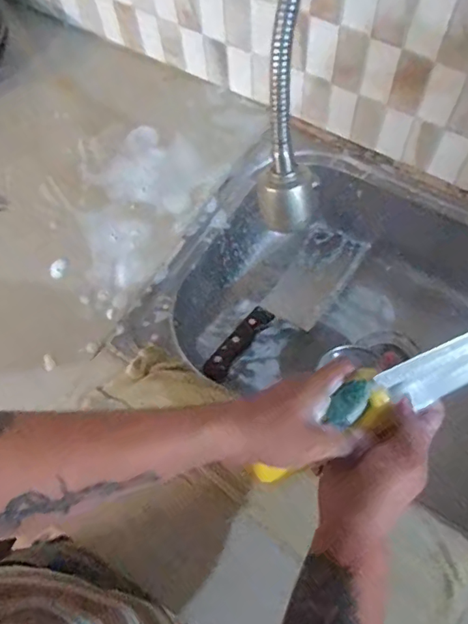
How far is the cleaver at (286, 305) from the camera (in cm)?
69.4
